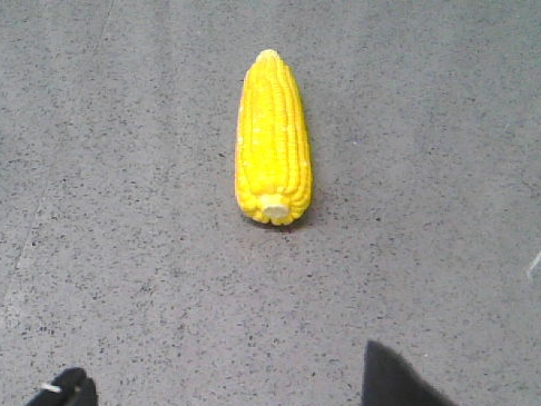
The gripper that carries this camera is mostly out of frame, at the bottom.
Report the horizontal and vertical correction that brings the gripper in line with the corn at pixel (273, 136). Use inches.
right by 1.1 inches, up by 0.6 inches
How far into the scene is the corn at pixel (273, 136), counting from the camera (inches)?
14.5 inches
